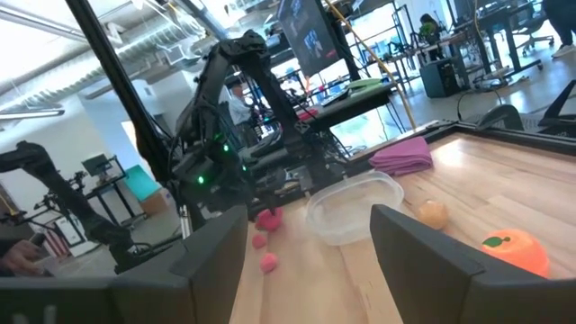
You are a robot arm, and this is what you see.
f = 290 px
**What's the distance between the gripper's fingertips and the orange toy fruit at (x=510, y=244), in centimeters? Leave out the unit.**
27.9

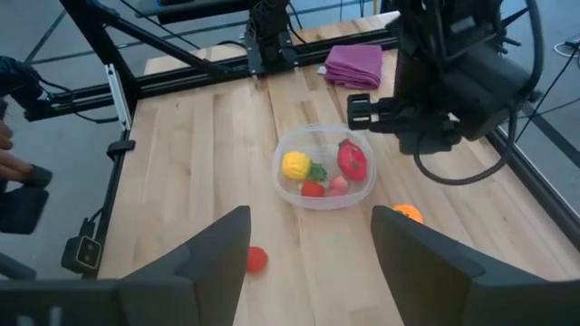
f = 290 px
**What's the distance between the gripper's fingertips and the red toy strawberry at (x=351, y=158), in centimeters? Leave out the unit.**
41.0

